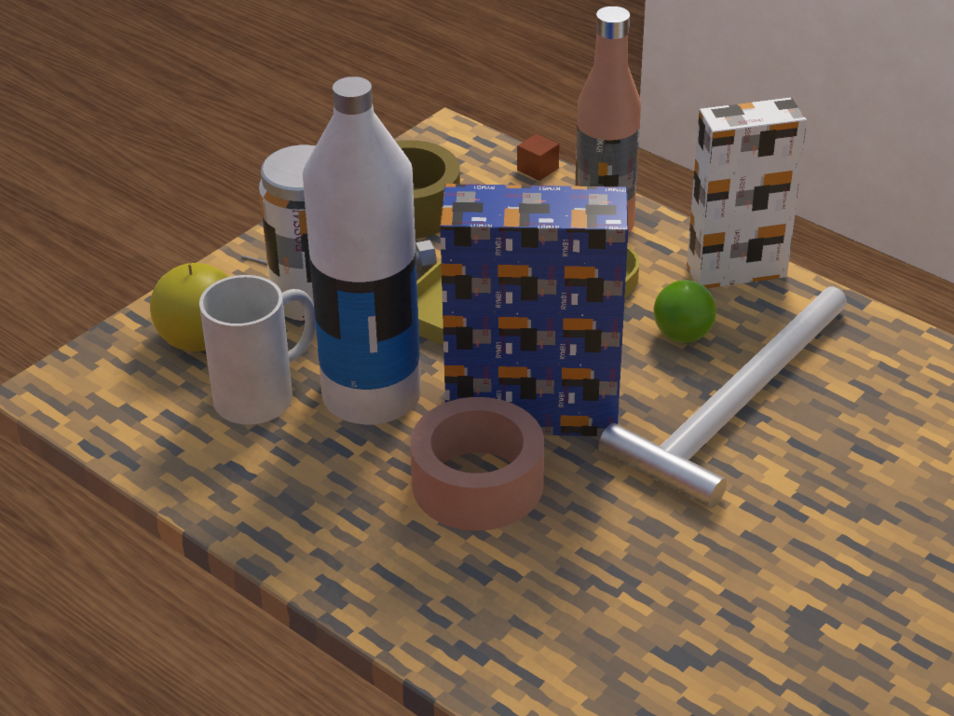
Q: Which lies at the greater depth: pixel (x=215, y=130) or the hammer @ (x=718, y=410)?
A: pixel (x=215, y=130)
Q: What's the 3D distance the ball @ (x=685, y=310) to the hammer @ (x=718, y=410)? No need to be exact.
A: 0.1 meters
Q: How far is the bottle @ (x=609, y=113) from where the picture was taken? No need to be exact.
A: 1.6 meters
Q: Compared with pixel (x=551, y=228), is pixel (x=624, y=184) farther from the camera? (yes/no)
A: yes
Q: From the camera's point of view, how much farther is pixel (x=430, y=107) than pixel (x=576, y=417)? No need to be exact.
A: 2.2 meters
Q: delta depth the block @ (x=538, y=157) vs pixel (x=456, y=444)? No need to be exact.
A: 0.3 meters
